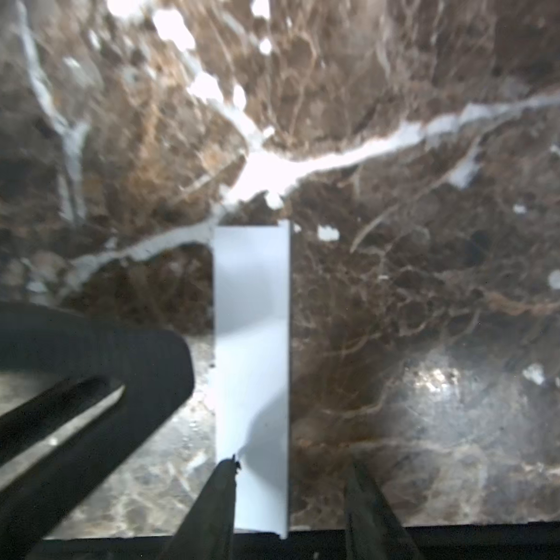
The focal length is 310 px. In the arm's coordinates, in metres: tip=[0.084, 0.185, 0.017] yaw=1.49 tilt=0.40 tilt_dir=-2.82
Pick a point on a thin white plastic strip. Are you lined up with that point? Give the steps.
Thin white plastic strip: at (251, 251)
Spot straight below the gripper: (296, 446)
Gap right in the image ≈ -0.016 m
Gap up in the image ≈ 0.060 m
Image right, in the arm's axes = (cos(yaw), sin(yaw)) = (cos(1.49), sin(1.49)) = (0.081, 0.997)
Image up, in the arm's axes = (-sin(yaw), cos(yaw)) = (-0.997, 0.081)
Move = gap right × image right + gap up × image up = -0.016 × (0.081, 0.997) + 0.060 × (-0.997, 0.081) = (-0.061, -0.011) m
Goal = tip + move = (0.084, 0.185) + (-0.061, -0.011) = (0.023, 0.174) m
Length of the move = √((-0.061)² + (-0.011)²) = 0.062 m
Lined up (within 0.02 m)? 0.062 ≥ 0.02, so no
